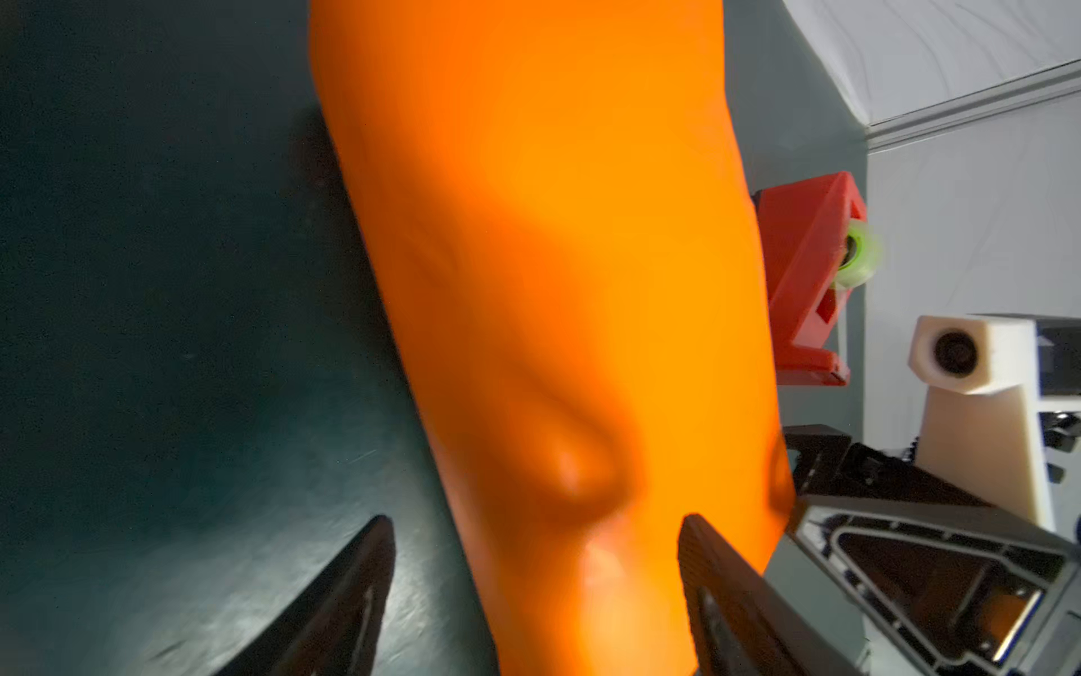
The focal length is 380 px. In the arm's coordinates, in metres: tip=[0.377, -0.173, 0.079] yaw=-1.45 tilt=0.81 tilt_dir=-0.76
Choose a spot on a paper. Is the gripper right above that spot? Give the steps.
Paper: pixel (556, 263)
Where the gripper would land: (465, 499)
Offset right in the image ≈ 0.003 m
Offset up in the image ≈ 0.065 m
Image right, in the arm's axes = (cos(yaw), sin(yaw)) = (cos(-1.45), sin(-1.45)) = (0.121, -0.993)
Image up, in the arm's axes = (-sin(yaw), cos(yaw)) = (0.993, 0.121)
Move = offset right * image right + offset up * image up = 0.003 * (0.121, -0.993) + 0.065 * (0.993, 0.121) = (0.065, 0.005) m
Goal = tip + move = (0.377, -0.173) + (0.065, 0.005) = (0.442, -0.168) m
Distance to move = sqrt(0.065^2 + 0.005^2) = 0.065 m
Lined up (within 0.02 m)? 0.065 >= 0.02, so no
